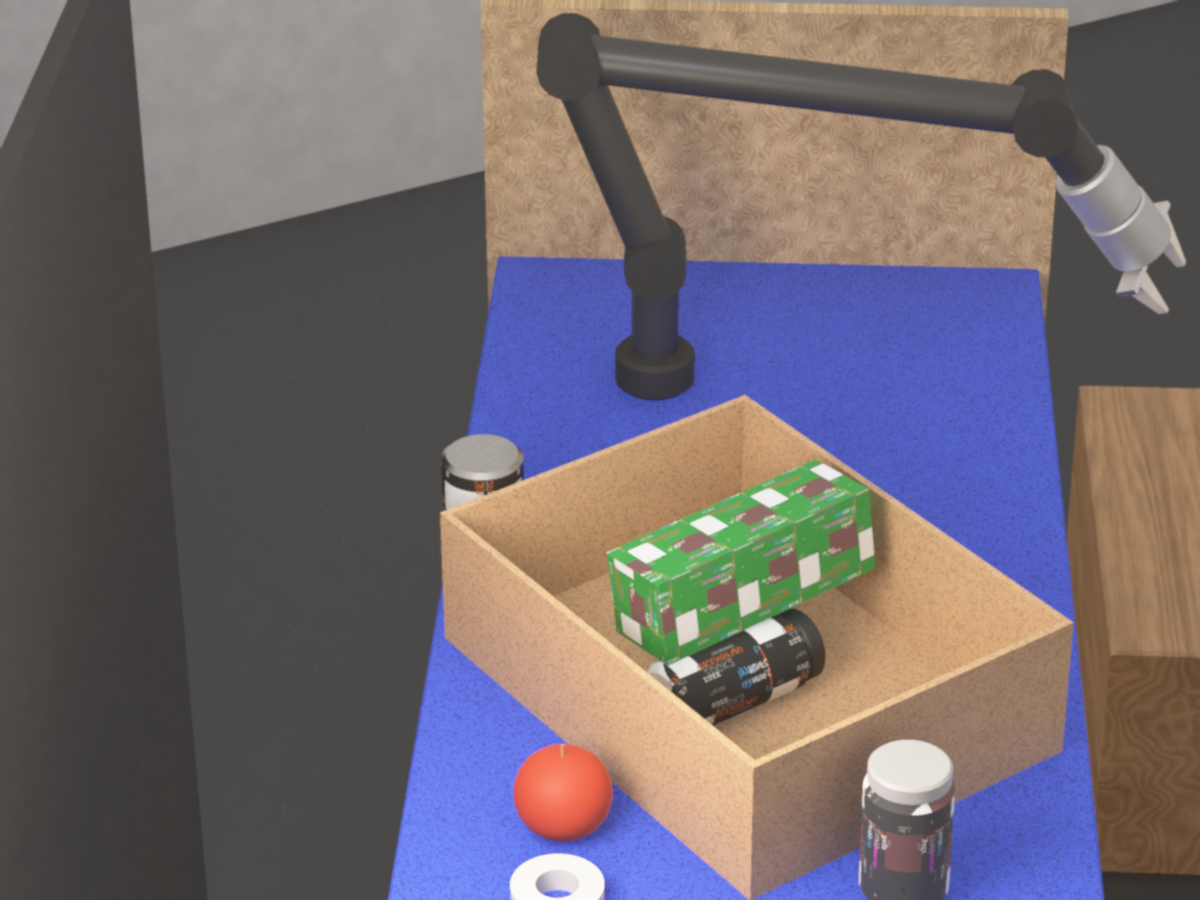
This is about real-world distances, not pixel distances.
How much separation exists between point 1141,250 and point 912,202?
321 mm

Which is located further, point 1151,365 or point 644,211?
point 1151,365

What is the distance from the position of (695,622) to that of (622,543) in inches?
8.68

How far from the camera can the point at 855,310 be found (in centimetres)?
315.6

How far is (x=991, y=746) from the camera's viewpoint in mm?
2532

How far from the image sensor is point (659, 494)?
9.130ft

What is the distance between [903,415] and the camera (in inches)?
118.08

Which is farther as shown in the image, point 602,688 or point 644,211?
point 644,211

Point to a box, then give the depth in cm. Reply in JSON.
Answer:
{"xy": [741, 561], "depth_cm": 258.2}

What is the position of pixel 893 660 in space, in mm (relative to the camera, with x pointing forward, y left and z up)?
(2684, -232, -166)

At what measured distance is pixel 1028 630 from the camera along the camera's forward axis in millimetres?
2564

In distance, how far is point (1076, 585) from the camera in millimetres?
4214

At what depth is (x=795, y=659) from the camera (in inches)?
102.81

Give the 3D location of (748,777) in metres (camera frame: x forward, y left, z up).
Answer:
(2.388, -0.104, -0.230)

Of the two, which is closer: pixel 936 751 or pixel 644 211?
pixel 936 751

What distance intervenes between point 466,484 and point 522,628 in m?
0.155

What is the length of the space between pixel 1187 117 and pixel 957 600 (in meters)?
3.084

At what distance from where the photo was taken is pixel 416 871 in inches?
97.32
